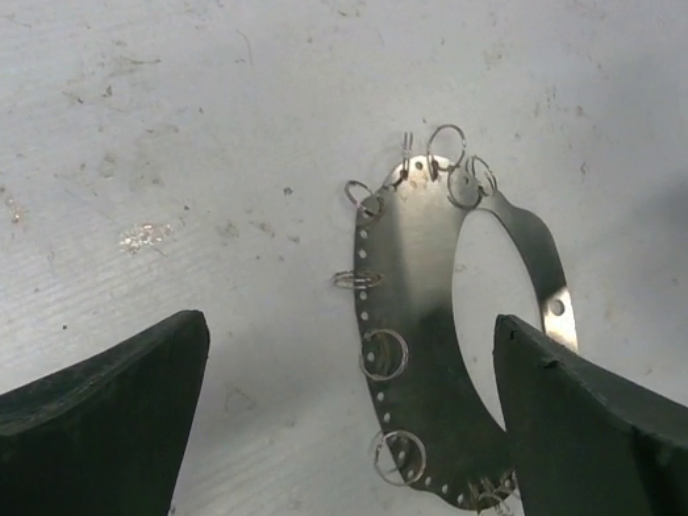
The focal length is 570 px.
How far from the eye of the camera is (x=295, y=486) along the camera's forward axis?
245 millimetres

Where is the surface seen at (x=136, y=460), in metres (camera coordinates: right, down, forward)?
(-0.038, 0.037, 0.106)

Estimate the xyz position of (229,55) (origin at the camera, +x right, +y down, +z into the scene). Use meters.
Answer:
(-0.052, -0.092, 0.262)

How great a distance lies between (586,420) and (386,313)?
18.6cm

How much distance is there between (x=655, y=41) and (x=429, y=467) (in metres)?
0.294

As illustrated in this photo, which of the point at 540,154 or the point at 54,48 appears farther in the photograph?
the point at 540,154

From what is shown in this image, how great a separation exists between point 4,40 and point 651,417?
0.862 ft

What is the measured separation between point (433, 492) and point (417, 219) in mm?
130

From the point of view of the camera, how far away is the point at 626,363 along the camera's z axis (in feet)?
1.010

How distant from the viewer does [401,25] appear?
0.957ft

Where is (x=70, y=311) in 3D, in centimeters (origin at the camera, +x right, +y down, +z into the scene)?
(-10.8, 2.1, 22.8)

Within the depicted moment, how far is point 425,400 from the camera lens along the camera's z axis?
0.880ft

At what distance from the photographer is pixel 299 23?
10.82 inches

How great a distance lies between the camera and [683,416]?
0.080 meters

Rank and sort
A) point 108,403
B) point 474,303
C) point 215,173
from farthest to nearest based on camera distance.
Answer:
point 474,303
point 215,173
point 108,403

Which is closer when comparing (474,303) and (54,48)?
(54,48)

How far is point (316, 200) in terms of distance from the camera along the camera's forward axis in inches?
10.44

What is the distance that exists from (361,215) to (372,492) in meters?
0.127

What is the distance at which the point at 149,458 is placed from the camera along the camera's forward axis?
0.112 metres

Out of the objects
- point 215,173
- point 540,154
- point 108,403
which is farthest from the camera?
point 540,154

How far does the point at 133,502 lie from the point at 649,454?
88 mm

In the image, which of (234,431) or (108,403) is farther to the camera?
(234,431)

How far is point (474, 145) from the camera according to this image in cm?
29.6
